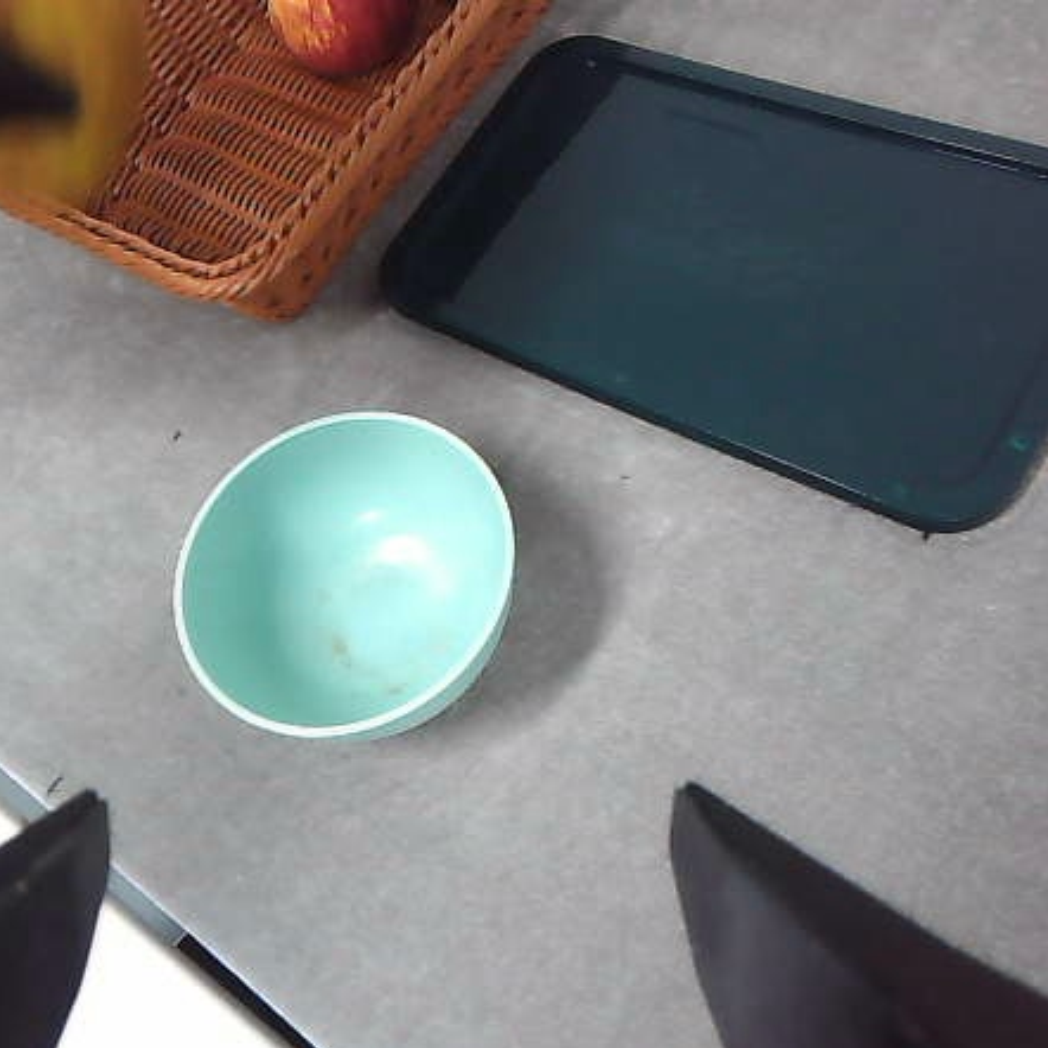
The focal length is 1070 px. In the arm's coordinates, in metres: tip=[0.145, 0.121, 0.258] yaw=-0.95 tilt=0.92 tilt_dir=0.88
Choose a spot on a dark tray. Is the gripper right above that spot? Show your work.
Dark tray: pixel (748, 264)
Where the gripper would land: (640, 1036)
Offset right in the picture ≈ 0.073 m
Offset up in the picture ≈ 0.277 m
Picture right, in the arm's axes = (cos(yaw), sin(yaw)) = (cos(-0.95), sin(-0.95)) = (0.582, -0.813)
Picture up, in the arm's axes = (-sin(yaw), cos(yaw)) = (0.813, 0.582)
Move = offset right × picture right + offset up × picture up = 0.073 × (0.582, -0.813) + 0.277 × (0.813, 0.582) = (0.268, 0.102) m
New position = tip + move = (0.145, 0.121) + (0.268, 0.102) = (0.413, 0.223) m
Length of the move = √(0.268² + 0.102²) = 0.287 m
Lined up (within 0.02 m)? 0.287 ≥ 0.02, so no
